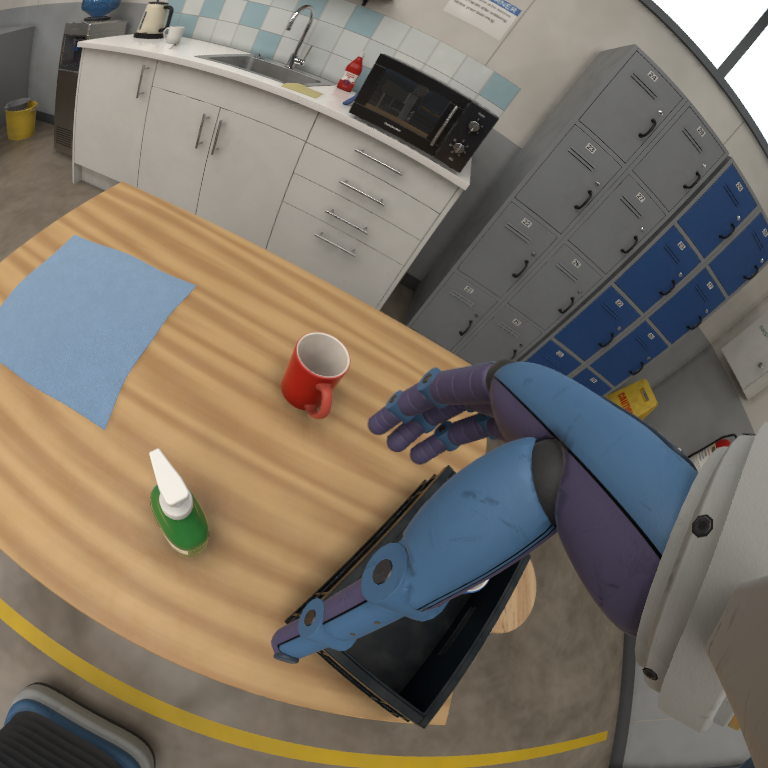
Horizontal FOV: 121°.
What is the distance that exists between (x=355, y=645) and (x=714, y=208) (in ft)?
6.298

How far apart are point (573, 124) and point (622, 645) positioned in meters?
2.674

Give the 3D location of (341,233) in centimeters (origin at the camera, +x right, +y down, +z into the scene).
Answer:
(-18.0, -63.9, 144.3)

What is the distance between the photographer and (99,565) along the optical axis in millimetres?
286

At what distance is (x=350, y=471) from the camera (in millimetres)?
518

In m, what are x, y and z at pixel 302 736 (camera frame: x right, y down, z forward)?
(-0.252, 1.091, 0.724)

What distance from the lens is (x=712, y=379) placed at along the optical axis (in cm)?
174.9

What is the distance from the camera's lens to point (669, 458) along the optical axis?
0.194 ft

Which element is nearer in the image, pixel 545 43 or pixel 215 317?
pixel 215 317

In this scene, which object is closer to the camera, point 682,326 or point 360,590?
point 360,590

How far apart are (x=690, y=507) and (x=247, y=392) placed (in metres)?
0.527

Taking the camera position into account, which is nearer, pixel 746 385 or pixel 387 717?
pixel 387 717

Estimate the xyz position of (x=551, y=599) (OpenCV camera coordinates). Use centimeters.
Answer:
(82.0, 105.4, 142.7)

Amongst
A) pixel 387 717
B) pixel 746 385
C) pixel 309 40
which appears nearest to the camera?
pixel 387 717

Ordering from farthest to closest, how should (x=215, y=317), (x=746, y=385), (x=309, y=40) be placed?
(x=746, y=385) → (x=309, y=40) → (x=215, y=317)

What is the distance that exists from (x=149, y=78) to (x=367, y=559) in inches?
77.08

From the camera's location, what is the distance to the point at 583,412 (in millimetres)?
81

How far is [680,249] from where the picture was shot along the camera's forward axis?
1.167 meters

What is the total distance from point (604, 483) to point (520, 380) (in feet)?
0.169

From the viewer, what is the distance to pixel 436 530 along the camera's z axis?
8.7 cm

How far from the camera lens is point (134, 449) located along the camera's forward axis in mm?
381

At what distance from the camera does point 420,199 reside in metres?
1.263

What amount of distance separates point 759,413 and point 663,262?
3.935 ft
